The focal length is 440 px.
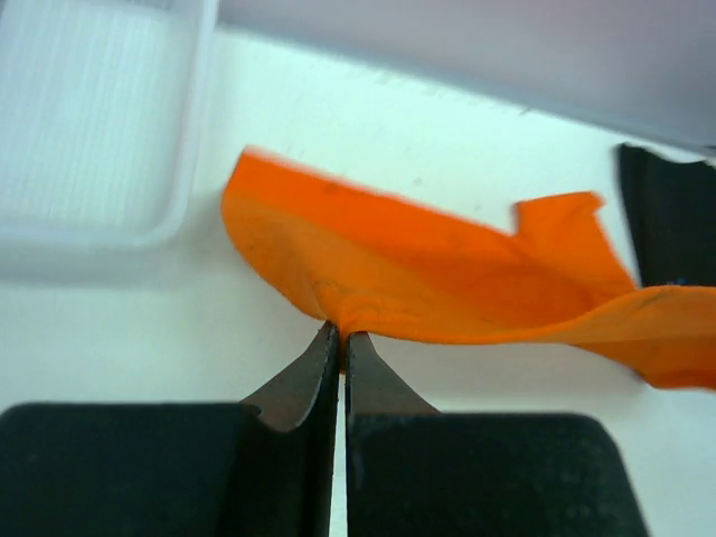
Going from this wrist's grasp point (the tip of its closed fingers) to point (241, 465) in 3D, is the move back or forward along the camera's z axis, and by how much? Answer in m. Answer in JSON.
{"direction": "back", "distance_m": 0.111}

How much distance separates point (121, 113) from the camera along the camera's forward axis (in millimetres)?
455

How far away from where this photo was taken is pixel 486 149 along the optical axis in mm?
617

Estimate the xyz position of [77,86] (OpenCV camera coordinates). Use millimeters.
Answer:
(-299, -193, 448)

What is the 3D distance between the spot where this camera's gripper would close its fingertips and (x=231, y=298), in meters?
0.325

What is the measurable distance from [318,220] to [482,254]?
8.16 inches

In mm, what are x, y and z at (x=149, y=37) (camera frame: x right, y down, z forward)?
(-244, -266, 488)

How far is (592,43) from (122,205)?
616 millimetres

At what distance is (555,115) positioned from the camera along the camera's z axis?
0.686 m

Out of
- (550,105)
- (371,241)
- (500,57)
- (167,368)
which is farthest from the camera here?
(550,105)

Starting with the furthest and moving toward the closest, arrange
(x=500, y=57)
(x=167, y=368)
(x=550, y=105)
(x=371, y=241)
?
(x=550, y=105) → (x=500, y=57) → (x=371, y=241) → (x=167, y=368)

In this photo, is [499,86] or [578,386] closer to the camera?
[578,386]

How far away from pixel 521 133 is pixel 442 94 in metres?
0.136

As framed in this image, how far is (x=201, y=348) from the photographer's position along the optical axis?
42.4 centimetres

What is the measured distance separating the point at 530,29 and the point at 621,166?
0.909ft

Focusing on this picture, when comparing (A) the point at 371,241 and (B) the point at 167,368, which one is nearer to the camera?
(B) the point at 167,368

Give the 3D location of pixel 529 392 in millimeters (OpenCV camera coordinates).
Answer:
(201, 147, 531)

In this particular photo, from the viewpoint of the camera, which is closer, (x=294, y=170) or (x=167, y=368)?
(x=167, y=368)

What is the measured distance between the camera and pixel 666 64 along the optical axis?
61.8cm

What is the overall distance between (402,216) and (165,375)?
1.000 ft

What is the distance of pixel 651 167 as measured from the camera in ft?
2.287

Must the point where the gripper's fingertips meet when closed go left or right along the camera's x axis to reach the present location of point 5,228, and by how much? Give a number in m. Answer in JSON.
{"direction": "left", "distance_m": 0.249}

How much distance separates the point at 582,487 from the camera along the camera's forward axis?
3.0cm

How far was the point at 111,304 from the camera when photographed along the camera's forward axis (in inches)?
16.07

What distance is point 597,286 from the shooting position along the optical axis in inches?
22.86

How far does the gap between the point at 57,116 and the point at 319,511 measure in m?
0.512

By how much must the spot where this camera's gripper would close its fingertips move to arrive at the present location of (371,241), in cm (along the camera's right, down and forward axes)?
(1.6, -5.9, 34.1)
